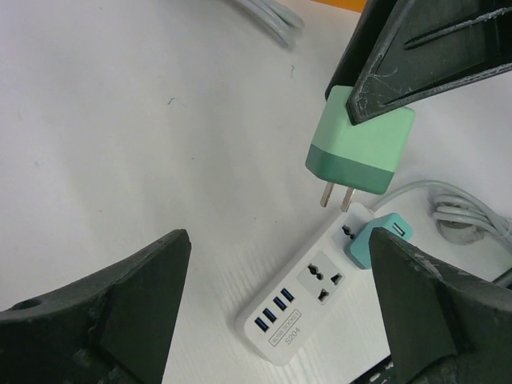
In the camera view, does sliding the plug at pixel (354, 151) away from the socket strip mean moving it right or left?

right

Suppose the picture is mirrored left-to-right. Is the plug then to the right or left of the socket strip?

left

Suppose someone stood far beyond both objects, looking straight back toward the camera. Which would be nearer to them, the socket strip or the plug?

the socket strip

